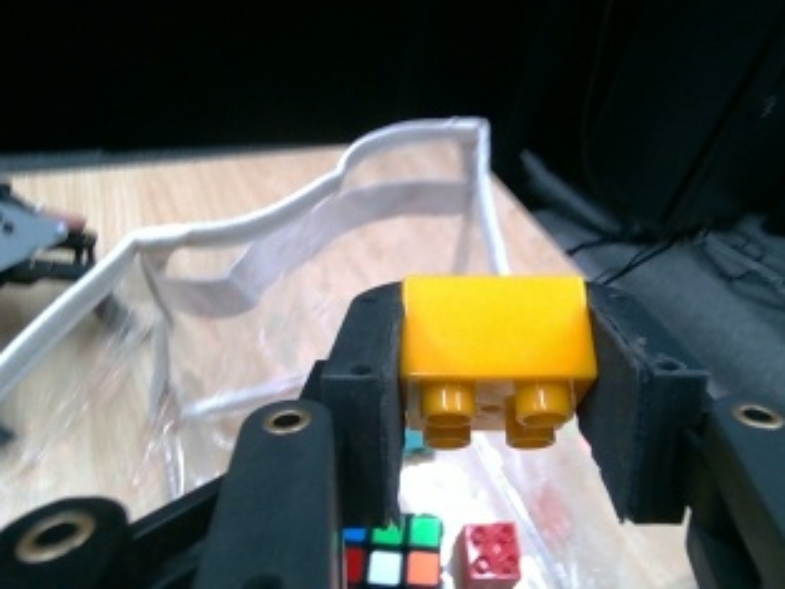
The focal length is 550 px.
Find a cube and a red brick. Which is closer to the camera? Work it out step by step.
Cube: pixel (391, 549), depth ≈ 26.5 cm
Red brick: pixel (489, 555), depth ≈ 31.1 cm
Compare the depths: 26.5 < 31.1
Answer: cube
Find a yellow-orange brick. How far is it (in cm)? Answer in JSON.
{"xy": [496, 328], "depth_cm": 8.9}
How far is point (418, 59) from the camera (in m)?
1.405
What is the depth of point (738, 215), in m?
1.875
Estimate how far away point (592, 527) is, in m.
0.358
